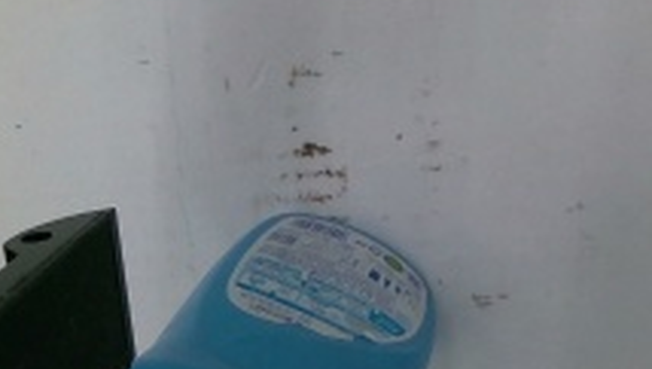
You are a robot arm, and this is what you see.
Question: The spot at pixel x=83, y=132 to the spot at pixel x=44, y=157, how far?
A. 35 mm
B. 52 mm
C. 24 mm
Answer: C.

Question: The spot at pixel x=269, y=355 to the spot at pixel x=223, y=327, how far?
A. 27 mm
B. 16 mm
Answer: B.

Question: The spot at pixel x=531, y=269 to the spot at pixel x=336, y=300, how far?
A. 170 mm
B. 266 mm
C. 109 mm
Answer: C.

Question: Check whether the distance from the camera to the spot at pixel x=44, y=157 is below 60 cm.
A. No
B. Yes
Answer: B.

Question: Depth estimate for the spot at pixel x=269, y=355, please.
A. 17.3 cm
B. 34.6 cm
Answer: A.

